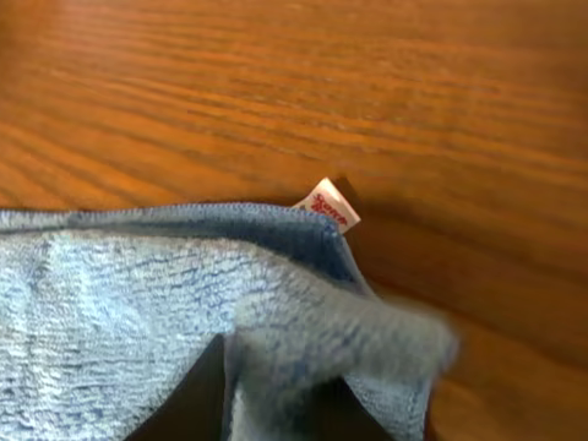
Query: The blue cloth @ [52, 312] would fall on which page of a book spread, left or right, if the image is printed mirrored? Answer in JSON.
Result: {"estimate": "right"}
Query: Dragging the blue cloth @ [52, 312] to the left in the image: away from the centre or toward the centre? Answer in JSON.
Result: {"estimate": "away from the centre"}
